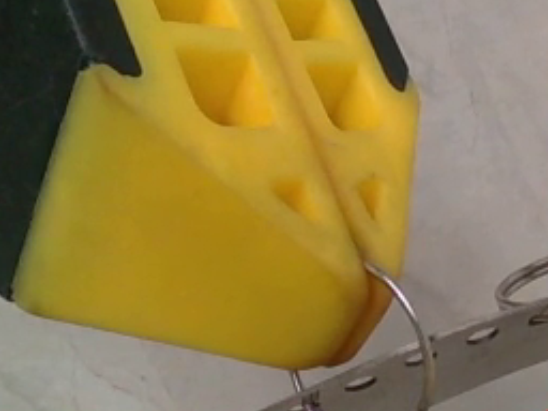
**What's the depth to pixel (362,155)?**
around 10.6cm

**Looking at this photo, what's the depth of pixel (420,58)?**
around 55.1cm

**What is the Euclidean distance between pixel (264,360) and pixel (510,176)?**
around 43.2cm

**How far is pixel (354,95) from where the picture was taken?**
around 11.3cm

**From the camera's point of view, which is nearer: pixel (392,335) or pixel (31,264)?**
pixel (31,264)

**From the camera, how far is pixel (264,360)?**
around 9.9cm

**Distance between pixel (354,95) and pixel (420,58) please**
around 45.4cm

